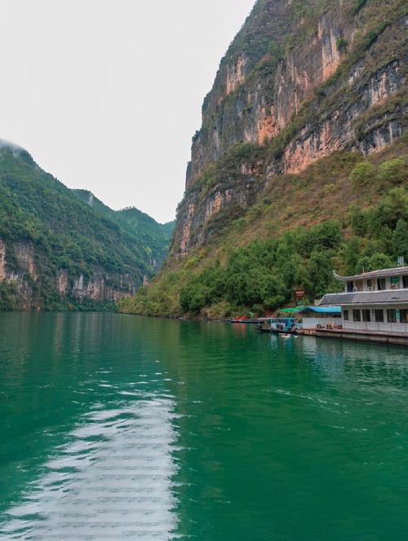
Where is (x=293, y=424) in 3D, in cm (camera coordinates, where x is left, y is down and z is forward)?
(-338, 586, 1454)

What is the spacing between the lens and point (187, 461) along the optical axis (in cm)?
1128

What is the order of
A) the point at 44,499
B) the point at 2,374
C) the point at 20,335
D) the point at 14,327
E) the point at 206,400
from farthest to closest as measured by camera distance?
the point at 14,327 → the point at 20,335 → the point at 2,374 → the point at 206,400 → the point at 44,499

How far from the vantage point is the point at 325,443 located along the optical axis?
12547 mm

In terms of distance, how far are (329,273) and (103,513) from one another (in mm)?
62785

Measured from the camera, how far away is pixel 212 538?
7.61m

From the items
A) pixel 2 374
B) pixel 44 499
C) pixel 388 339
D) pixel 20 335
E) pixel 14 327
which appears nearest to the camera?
pixel 44 499

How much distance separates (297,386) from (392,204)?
54.6 m

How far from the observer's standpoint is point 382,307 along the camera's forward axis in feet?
140

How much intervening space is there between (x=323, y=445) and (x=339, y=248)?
6418 cm

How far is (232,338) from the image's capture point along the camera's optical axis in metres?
48.7

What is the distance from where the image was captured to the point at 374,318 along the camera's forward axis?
44.4 meters

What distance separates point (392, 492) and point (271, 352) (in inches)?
1049

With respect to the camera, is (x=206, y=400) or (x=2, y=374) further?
(x=2, y=374)

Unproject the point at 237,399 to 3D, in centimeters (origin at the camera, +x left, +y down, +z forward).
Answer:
(-161, 616, 1828)

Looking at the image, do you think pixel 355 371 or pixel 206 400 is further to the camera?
pixel 355 371

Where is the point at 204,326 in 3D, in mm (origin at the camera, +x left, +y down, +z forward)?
(-77, 10502, 72125)

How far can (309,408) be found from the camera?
16688mm

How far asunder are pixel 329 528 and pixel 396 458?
4.73 m

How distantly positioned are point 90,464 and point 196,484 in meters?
3.32

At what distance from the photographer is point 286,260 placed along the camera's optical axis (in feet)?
254

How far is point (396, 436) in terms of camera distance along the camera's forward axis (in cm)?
1320

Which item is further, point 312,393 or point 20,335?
point 20,335
